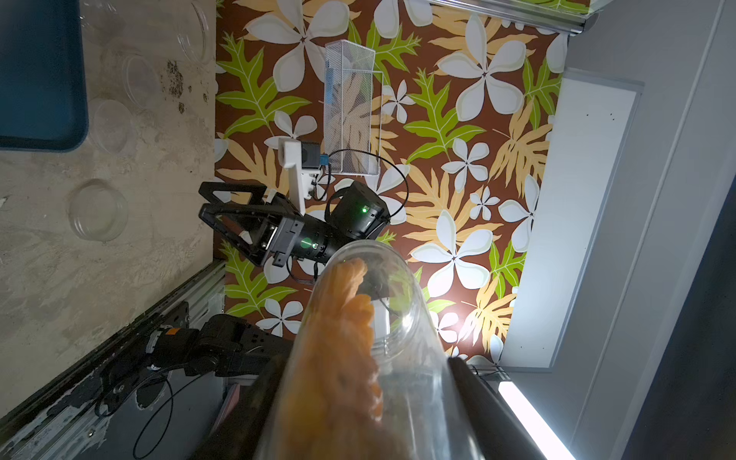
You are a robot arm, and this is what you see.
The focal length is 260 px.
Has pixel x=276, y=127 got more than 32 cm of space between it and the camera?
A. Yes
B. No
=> A
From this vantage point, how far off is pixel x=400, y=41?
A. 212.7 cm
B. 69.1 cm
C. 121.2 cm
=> B
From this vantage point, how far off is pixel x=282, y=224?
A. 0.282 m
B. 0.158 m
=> A
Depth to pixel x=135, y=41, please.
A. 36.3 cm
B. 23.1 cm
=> A
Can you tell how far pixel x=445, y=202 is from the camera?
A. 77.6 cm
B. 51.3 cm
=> A
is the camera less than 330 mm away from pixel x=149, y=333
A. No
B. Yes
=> A
